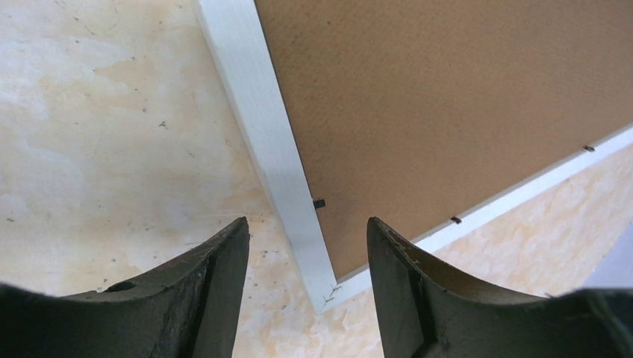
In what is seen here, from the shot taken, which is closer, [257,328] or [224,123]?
[224,123]

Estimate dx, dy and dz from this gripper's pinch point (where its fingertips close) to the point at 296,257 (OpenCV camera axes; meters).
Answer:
(-0.006, 0.019, 0.019)

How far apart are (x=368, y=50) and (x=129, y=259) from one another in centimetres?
15.1

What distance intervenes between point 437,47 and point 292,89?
0.247 feet

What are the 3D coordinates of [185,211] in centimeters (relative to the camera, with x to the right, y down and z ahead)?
(-6.5, 1.5, 15.9)

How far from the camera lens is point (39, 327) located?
3.9 centimetres

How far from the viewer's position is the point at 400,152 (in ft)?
0.564

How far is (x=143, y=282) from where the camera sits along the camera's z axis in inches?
3.06

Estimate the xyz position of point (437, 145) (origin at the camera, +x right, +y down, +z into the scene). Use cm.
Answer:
(6.8, -2.0, 18.1)

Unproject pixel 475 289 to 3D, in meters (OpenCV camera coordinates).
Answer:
(0.036, 0.024, 0.072)

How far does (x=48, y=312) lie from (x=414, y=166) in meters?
0.168

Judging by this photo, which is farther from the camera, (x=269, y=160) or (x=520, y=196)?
(x=520, y=196)

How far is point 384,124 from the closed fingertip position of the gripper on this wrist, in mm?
62

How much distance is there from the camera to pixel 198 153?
0.149m

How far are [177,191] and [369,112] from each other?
0.324 feet

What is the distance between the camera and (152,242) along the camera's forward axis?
159mm

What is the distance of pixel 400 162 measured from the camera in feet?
0.574

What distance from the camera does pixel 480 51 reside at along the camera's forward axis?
0.165 metres

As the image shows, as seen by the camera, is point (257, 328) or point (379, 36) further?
point (257, 328)

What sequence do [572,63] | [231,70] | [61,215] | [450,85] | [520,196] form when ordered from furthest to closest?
[520,196], [572,63], [450,85], [61,215], [231,70]

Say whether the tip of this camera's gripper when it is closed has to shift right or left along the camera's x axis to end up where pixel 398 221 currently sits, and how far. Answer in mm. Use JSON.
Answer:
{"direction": "right", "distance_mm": 54}

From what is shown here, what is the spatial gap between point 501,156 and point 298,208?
14.4cm

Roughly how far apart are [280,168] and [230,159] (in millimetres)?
31

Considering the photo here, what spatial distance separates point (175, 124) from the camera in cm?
13.9

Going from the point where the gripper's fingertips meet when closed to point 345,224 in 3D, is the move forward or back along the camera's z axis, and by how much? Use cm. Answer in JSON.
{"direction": "forward", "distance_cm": 2.9}

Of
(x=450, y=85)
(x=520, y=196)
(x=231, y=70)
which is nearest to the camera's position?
(x=231, y=70)

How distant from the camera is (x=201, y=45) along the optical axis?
0.426ft
